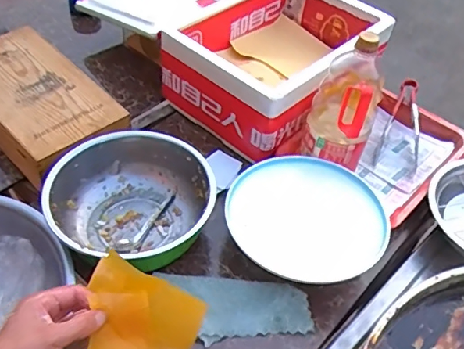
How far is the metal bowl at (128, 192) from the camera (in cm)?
82.0
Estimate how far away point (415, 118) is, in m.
1.010
